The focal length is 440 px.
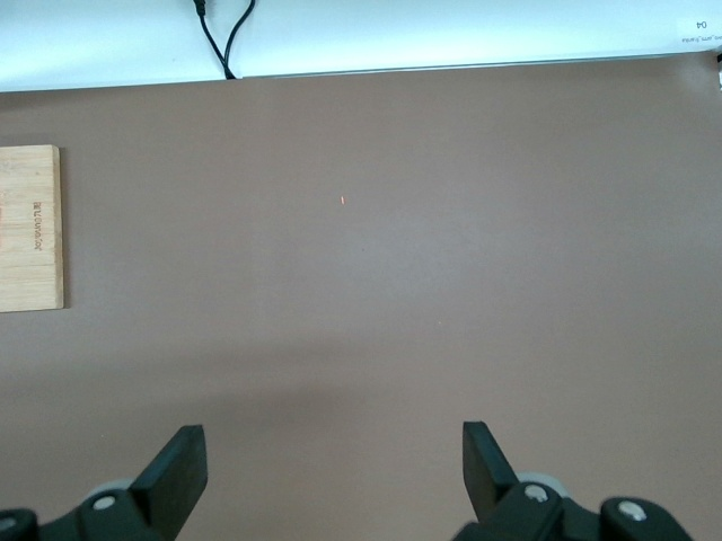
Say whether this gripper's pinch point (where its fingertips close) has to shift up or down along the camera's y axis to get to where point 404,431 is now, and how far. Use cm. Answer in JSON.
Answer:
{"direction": "down", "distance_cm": 17.1}

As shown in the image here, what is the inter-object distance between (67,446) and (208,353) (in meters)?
0.24

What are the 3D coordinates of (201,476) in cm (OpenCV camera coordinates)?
(-5.5, 6.9, 14.6)

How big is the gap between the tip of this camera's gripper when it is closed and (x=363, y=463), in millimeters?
515

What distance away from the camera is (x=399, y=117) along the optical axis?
65.2 cm

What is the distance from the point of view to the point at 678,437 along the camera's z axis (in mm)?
640

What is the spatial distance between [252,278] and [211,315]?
79 millimetres

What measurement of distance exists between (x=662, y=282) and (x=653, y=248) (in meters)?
0.05

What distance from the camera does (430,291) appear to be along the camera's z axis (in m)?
0.64

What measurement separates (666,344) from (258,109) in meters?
0.70

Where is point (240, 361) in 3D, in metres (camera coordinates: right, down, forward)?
(-0.178, 0.129, 0.632)

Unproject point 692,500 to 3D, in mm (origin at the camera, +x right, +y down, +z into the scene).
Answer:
(482, 336, 637)

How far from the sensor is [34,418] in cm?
62.3

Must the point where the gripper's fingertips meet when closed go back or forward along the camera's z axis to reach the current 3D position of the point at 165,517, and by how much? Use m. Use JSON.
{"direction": "back", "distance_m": 0.045}

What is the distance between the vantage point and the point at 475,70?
657 millimetres

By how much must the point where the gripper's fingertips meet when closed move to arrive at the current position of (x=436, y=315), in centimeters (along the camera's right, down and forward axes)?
(11.7, 0.3, 47.7)

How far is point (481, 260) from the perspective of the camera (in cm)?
64.6

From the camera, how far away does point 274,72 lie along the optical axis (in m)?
0.65

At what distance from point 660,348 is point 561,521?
26.83 inches

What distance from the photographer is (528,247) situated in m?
0.65

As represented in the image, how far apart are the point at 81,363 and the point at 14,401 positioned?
0.11 metres

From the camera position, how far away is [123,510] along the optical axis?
0.331 ft
